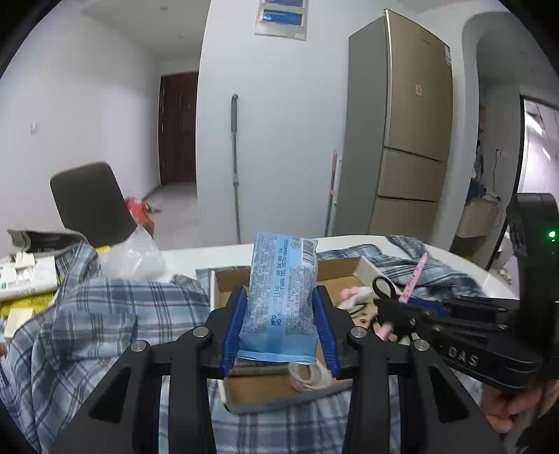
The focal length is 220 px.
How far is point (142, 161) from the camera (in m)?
2.724
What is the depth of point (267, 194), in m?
1.383
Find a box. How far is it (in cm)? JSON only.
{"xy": [262, 393], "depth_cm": 17.0}
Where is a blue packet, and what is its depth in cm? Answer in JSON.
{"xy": [278, 331], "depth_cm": 10.0}
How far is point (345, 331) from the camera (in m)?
0.080
